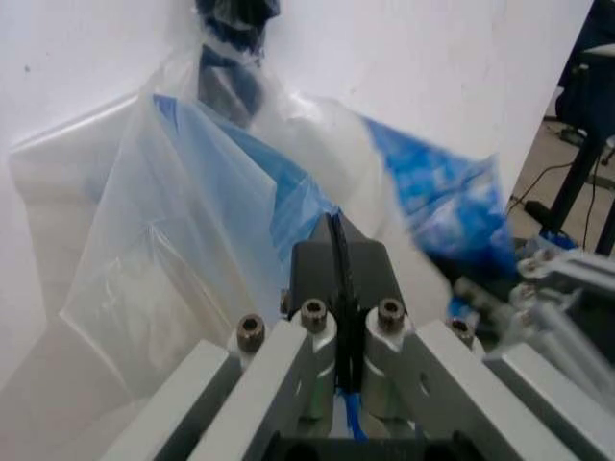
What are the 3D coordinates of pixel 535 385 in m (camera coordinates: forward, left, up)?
(0.066, -0.049, -0.024)

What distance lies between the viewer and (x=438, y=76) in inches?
13.63

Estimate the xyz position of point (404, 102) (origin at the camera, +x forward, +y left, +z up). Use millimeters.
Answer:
(336, -107, 105)

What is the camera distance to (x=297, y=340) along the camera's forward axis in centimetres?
7.8

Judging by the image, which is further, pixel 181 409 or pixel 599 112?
pixel 599 112

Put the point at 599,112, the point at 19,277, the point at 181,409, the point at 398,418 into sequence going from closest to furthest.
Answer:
the point at 181,409 → the point at 398,418 → the point at 19,277 → the point at 599,112

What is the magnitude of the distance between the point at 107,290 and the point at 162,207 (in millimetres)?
67

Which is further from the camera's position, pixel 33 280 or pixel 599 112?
pixel 599 112

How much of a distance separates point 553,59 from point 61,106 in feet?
1.904

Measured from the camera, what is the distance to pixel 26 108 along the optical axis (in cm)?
19.4

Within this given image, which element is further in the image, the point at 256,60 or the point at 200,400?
the point at 256,60

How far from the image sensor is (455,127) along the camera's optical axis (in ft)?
1.285

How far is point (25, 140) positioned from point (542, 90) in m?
0.602

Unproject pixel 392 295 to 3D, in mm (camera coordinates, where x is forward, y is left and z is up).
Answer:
(100, -28, -15)

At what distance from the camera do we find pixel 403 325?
9.1 cm

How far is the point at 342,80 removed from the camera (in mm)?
290

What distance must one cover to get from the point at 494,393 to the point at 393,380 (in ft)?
0.099

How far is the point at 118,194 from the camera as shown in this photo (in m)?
0.227

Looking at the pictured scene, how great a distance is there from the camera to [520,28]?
1.252 feet

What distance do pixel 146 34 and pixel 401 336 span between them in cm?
21.7

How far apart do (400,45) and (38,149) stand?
303 millimetres

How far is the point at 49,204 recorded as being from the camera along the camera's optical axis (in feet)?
0.698

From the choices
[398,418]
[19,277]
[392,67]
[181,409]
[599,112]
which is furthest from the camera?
[599,112]
